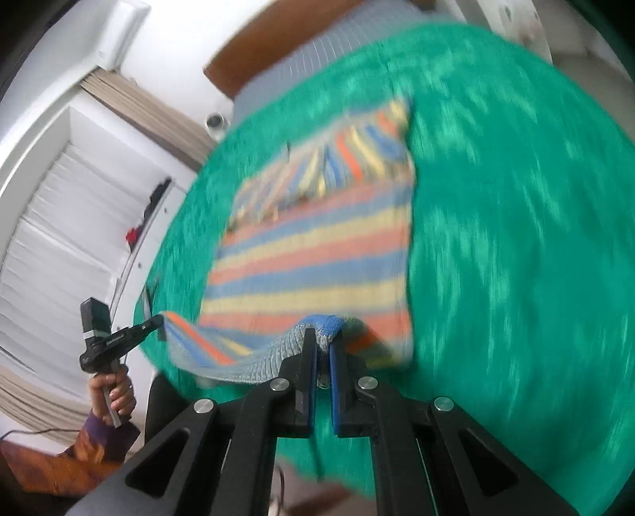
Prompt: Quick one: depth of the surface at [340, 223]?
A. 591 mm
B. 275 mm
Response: B

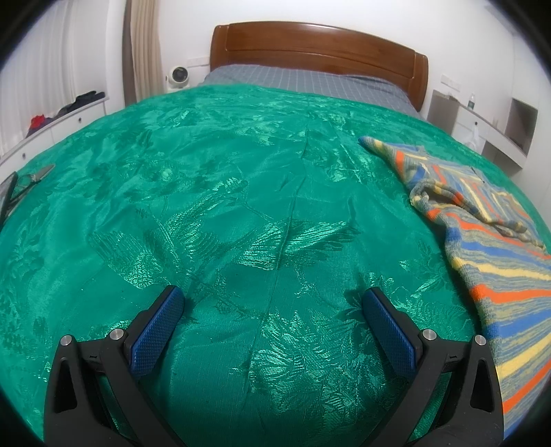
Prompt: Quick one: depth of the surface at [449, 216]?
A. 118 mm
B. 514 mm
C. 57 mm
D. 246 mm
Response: A

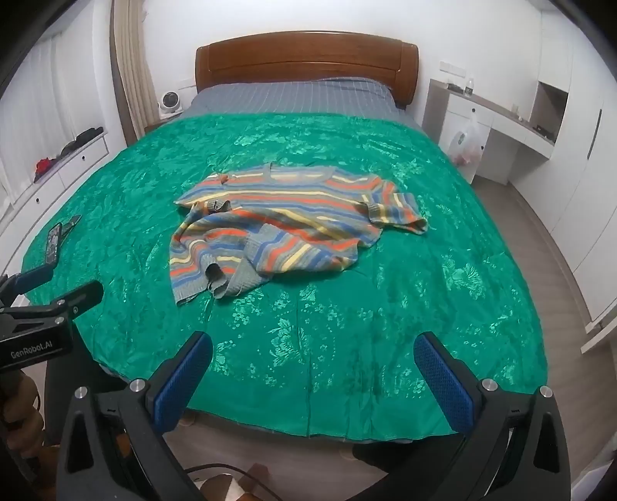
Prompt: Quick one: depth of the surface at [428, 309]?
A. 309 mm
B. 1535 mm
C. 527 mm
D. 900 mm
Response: A

